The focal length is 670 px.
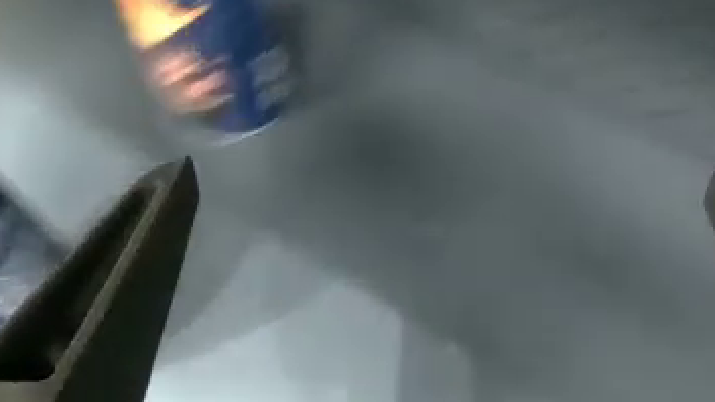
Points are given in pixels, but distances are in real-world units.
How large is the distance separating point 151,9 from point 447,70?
17.3 centimetres

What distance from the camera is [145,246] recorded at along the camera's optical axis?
0.103 metres

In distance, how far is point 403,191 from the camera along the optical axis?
34.4 centimetres

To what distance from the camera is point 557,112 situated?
0.359 m

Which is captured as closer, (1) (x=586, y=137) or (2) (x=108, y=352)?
(2) (x=108, y=352)

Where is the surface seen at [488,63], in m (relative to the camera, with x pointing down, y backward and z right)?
(-0.076, -0.368, 0.073)

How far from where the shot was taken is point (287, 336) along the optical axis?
31.3 centimetres

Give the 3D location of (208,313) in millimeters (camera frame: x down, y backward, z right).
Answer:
(53, -320, -70)

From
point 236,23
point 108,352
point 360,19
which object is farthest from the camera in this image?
point 360,19

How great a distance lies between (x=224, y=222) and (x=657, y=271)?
21.6 cm

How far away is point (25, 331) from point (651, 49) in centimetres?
28.7

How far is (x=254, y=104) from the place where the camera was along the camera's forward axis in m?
0.329

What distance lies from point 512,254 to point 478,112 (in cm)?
8.5

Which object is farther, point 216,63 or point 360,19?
point 360,19

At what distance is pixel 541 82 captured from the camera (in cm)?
35.5

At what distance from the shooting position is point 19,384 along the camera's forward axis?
0.078m

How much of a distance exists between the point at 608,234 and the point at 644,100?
0.069m

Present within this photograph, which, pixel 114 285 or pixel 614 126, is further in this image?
pixel 614 126

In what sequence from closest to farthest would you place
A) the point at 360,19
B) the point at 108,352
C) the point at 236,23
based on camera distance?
the point at 108,352
the point at 236,23
the point at 360,19

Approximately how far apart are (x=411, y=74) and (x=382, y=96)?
0.022m

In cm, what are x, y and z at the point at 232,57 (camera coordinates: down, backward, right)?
(-6.2, -29.6, -5.4)

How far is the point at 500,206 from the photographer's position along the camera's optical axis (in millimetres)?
337

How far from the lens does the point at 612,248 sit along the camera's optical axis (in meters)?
0.322
